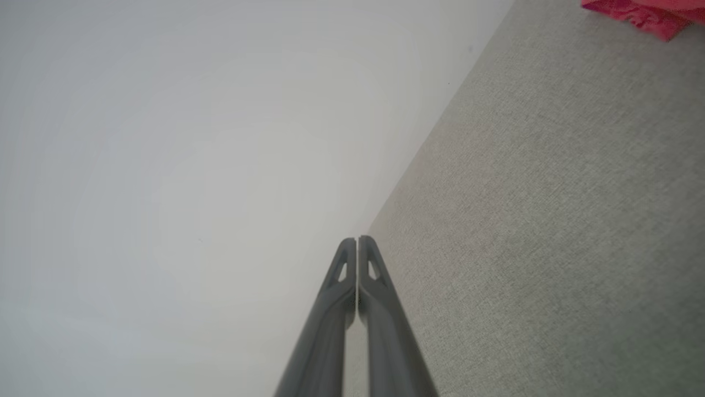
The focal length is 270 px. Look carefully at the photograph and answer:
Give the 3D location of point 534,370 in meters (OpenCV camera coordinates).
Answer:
(0.103, 0.098, 0.151)

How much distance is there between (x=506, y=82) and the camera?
10.63 inches

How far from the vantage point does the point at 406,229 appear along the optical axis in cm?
34.1

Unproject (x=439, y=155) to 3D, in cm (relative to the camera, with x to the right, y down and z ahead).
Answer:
(10.8, -5.1, 33.8)

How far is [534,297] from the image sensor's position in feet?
0.541

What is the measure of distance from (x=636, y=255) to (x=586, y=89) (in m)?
0.117

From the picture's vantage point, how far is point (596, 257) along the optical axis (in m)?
0.141

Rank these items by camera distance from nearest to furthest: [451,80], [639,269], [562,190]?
[639,269] < [562,190] < [451,80]

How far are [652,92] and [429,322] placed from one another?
0.709ft

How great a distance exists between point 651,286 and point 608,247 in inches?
0.97

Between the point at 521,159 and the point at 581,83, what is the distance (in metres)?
0.063

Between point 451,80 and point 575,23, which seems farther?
point 451,80

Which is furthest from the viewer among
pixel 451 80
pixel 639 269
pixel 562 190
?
pixel 451 80

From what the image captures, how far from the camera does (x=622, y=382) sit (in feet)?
0.382

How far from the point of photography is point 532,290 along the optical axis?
167 millimetres

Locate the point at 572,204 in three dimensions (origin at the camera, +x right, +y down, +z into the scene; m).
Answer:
(0.132, 0.005, 0.162)

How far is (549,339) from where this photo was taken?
14.9cm

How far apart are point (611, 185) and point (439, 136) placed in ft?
0.737

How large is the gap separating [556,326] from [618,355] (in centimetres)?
2.9

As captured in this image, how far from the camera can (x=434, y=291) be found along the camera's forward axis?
24.8 cm

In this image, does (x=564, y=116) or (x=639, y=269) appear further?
(x=564, y=116)

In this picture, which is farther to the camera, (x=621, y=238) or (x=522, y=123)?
(x=522, y=123)

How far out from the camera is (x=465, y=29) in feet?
1.653
